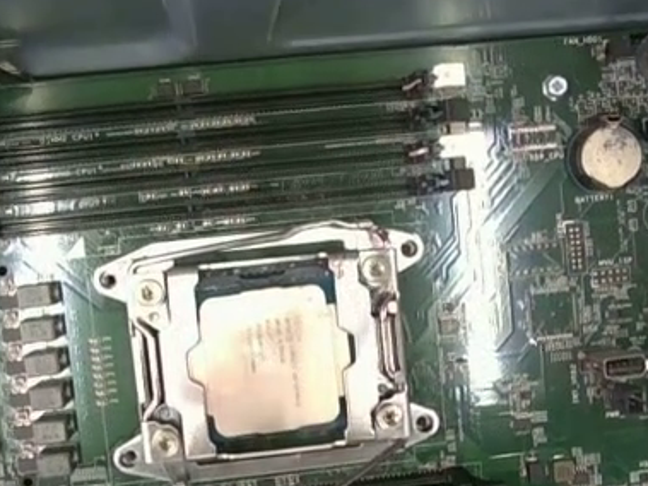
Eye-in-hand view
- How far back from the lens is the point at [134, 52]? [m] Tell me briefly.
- Depth: 0.198 m.
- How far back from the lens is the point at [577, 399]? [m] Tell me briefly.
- Depth: 0.229 m.
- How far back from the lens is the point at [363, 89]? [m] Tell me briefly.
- Depth: 0.213 m.
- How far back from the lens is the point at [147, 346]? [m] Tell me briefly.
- Depth: 0.203 m.
